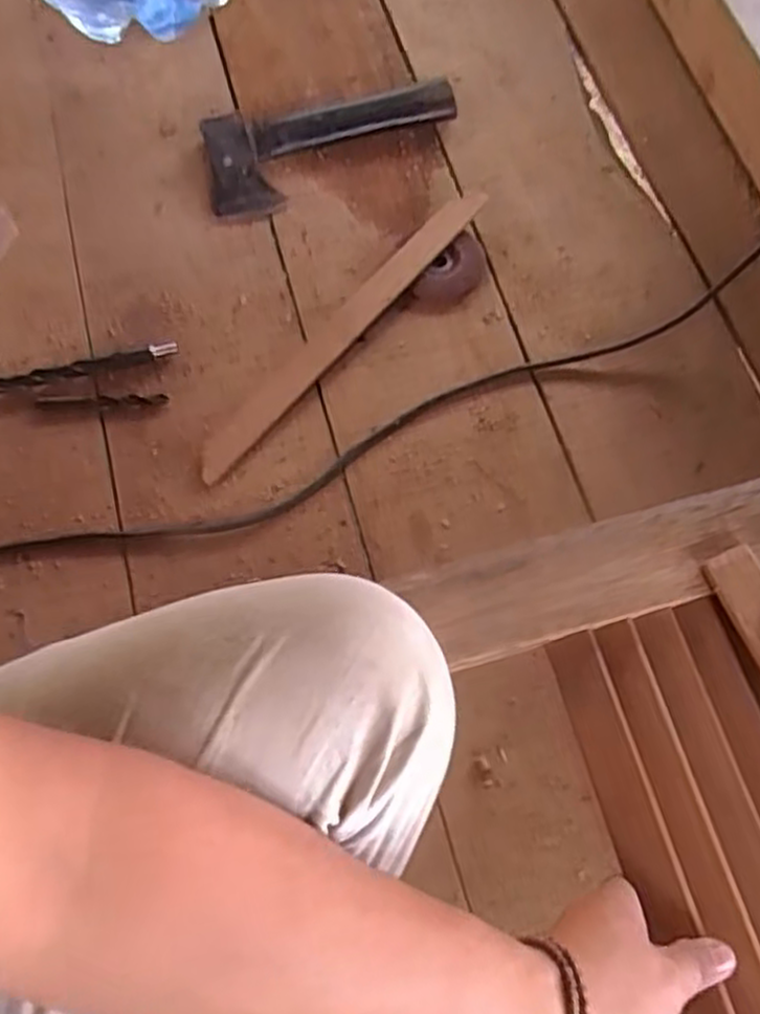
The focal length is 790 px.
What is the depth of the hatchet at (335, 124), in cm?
80.7
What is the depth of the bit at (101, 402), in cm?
69.2
